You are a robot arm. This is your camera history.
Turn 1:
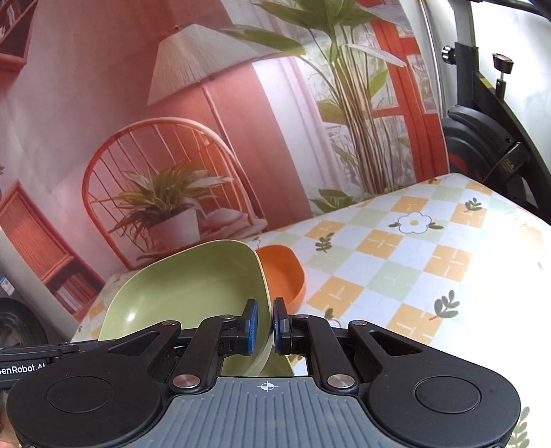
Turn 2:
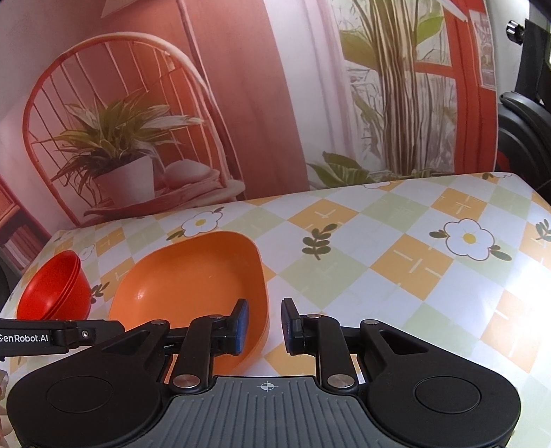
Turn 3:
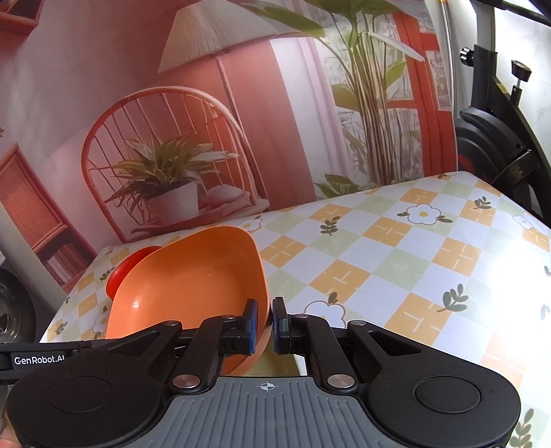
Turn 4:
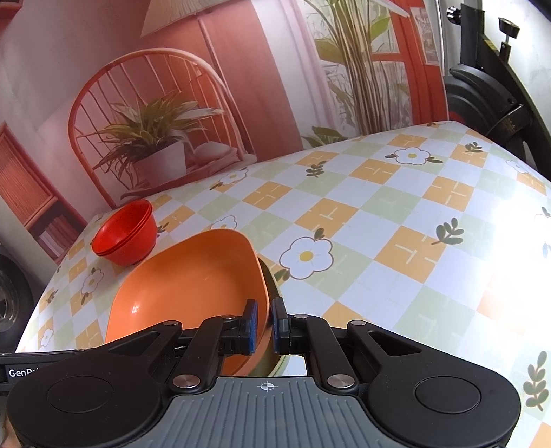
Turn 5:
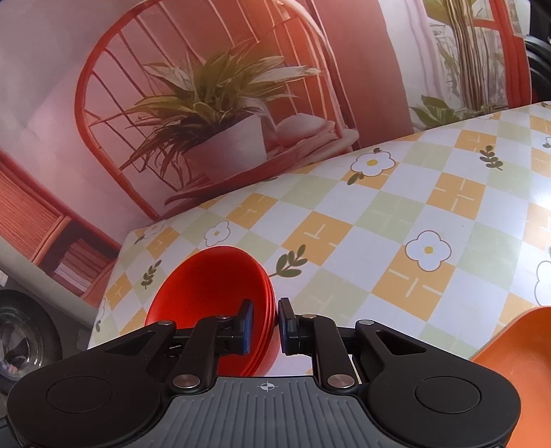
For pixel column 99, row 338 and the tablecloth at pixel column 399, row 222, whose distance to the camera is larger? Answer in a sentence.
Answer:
Of pixel column 99, row 338 and the tablecloth at pixel column 399, row 222, the one farther from the camera is pixel column 99, row 338.
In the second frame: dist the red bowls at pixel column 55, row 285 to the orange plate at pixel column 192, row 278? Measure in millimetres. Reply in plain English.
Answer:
Straight-line distance, the red bowls at pixel column 55, row 285 to the orange plate at pixel column 192, row 278: 214 millimetres.
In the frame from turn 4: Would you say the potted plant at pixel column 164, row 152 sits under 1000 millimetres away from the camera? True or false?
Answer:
True
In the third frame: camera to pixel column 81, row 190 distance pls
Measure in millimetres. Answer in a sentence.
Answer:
Pixel column 81, row 190 has a depth from the camera of 537 millimetres.
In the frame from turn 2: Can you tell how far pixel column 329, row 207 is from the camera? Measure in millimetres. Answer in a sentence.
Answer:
Pixel column 329, row 207 appears at a camera distance of 292 millimetres.
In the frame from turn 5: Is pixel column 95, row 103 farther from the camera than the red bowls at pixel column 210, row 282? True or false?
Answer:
True
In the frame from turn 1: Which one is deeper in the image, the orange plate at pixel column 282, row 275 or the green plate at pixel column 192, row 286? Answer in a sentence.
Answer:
Measured from the camera, the farther of the green plate at pixel column 192, row 286 and the orange plate at pixel column 282, row 275 is the orange plate.
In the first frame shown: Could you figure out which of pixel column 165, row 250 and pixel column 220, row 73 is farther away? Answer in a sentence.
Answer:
As for pixel column 165, row 250 and pixel column 220, row 73, the farther away is pixel column 165, row 250.
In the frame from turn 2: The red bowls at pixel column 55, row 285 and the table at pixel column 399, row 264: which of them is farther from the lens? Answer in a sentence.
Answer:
Of the red bowls at pixel column 55, row 285 and the table at pixel column 399, row 264, the one farther from the camera is the red bowls.
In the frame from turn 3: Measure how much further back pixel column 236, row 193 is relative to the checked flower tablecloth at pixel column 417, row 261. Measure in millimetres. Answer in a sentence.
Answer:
Taking the checked flower tablecloth at pixel column 417, row 261 as the reference, pixel column 236, row 193 is farther away by 325 millimetres.
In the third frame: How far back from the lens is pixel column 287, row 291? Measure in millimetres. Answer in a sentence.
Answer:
The depth of pixel column 287, row 291 is 323 millimetres.
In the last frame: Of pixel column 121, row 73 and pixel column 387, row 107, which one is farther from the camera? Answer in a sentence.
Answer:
From the camera's viewpoint, the farther of pixel column 387, row 107 and pixel column 121, row 73 is pixel column 387, row 107.
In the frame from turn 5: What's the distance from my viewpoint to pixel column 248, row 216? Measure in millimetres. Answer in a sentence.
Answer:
The image puts pixel column 248, row 216 at a depth of 342 millimetres.
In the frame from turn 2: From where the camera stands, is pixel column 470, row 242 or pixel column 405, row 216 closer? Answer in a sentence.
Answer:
Of pixel column 470, row 242 and pixel column 405, row 216, the one in front from the camera's view is pixel column 470, row 242.
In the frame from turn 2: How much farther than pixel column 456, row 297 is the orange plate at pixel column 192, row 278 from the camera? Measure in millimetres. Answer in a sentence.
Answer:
The extra depth of the orange plate at pixel column 192, row 278 over pixel column 456, row 297 is 77 millimetres.
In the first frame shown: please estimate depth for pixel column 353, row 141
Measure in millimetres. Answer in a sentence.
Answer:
Measured from the camera, pixel column 353, row 141 is 560 millimetres away.
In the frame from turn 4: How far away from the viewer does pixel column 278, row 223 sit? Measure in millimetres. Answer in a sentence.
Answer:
From where the picture was taken, pixel column 278, row 223 is about 328 millimetres away.
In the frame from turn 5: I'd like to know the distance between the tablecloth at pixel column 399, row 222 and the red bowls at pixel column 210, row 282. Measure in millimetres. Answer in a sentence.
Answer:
Taking depth into account, the tablecloth at pixel column 399, row 222 and the red bowls at pixel column 210, row 282 are 184 millimetres apart.
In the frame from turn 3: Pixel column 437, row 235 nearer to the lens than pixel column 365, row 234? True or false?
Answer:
True
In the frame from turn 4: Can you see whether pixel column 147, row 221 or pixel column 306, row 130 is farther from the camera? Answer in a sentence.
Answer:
Between pixel column 147, row 221 and pixel column 306, row 130, the more distant from the lens is pixel column 306, row 130.
